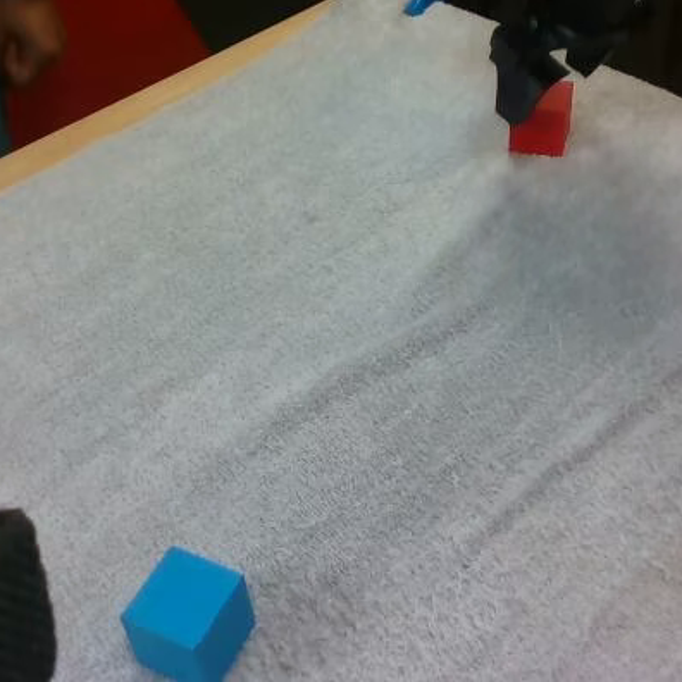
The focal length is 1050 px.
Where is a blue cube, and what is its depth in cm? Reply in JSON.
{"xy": [190, 617], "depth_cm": 40.2}
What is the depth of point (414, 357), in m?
0.557
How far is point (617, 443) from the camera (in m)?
0.499
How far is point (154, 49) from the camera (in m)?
1.074
